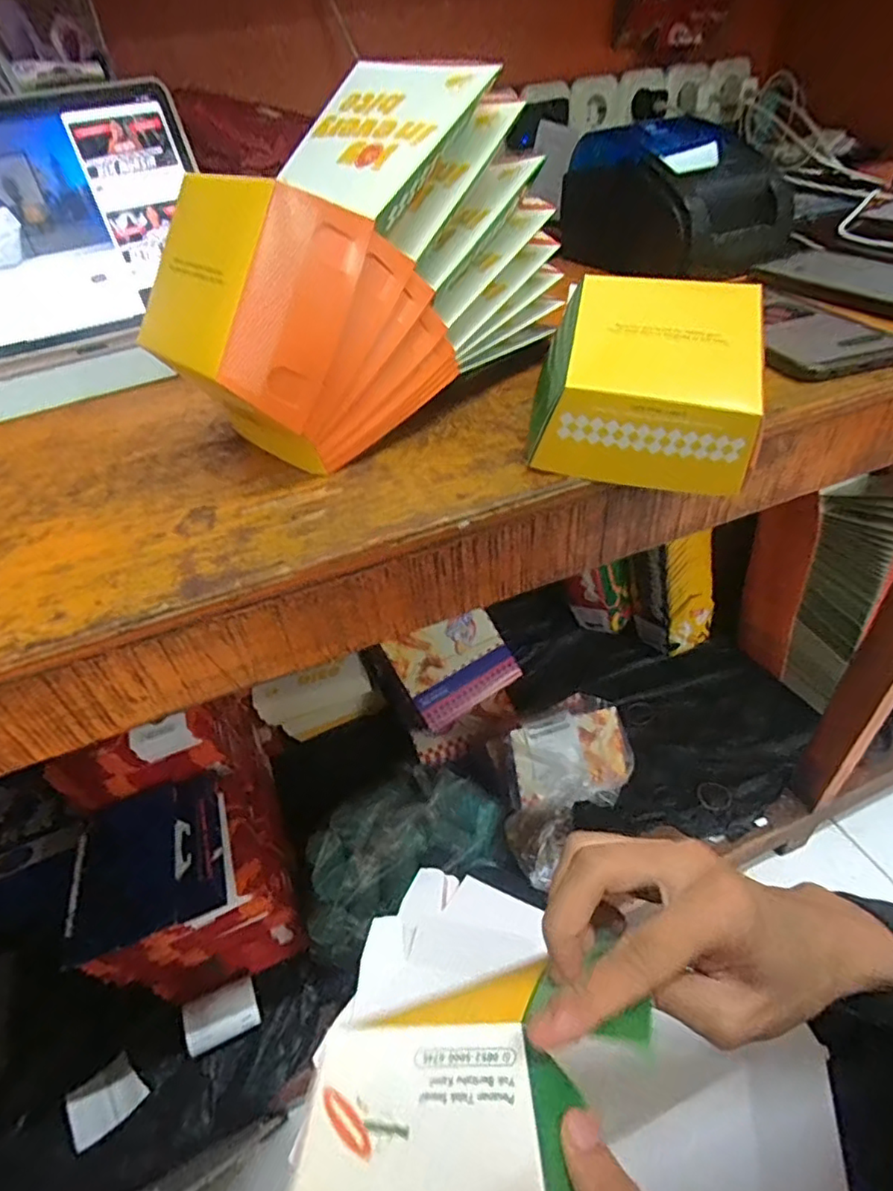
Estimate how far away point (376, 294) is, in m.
0.293
